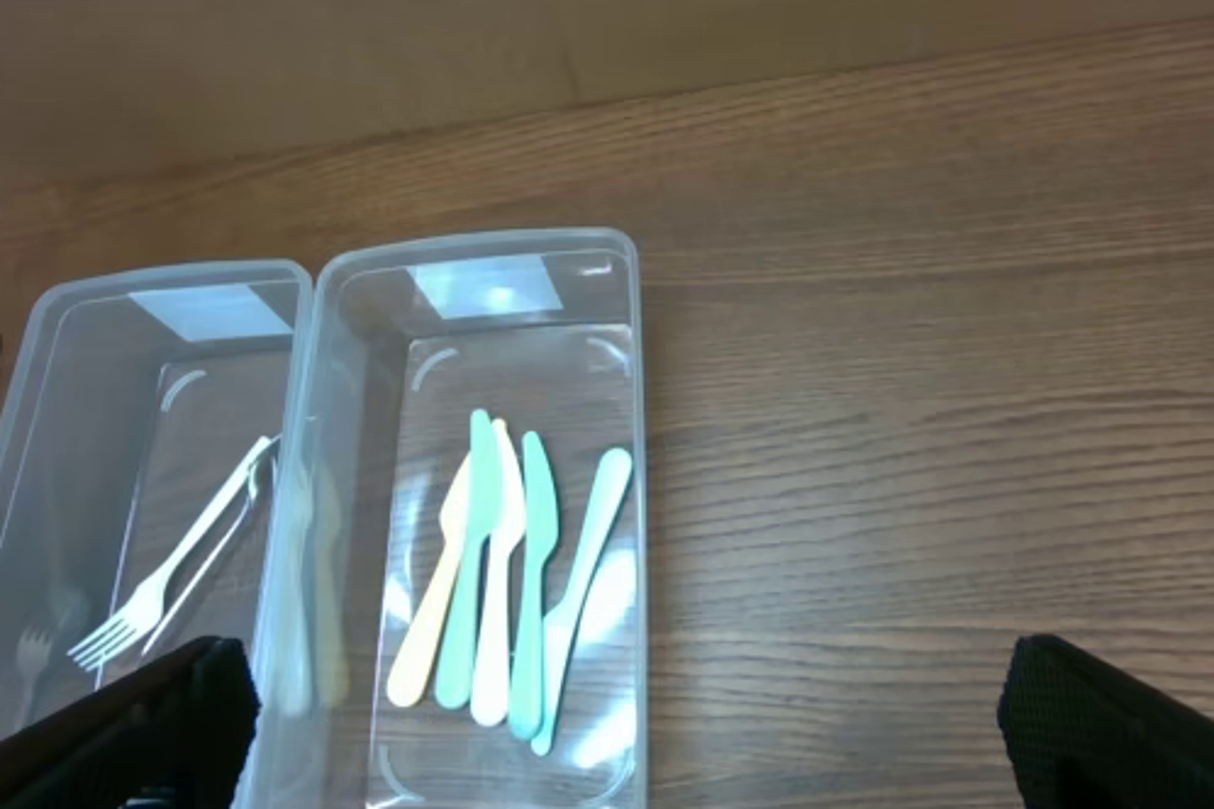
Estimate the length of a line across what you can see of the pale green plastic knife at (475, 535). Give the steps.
Actual span: about 16.8 cm
Opposite edges: (452, 708), (491, 421)
Span in pixels = sqrt((491 - 452)^2 + (708 - 421)^2) = 290 px
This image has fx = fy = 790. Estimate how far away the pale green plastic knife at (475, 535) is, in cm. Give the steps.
Depth = focal length * actual span / span in pixels = 790 * 16.8 / 290 = 45.8 cm
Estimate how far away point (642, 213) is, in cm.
54.9
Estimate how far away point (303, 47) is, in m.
0.53
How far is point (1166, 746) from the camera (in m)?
0.07
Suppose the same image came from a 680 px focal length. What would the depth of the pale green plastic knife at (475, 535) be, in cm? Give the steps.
Depth = focal length * actual span / span in pixels = 680 * 16.8 / 290 = 39.4 cm
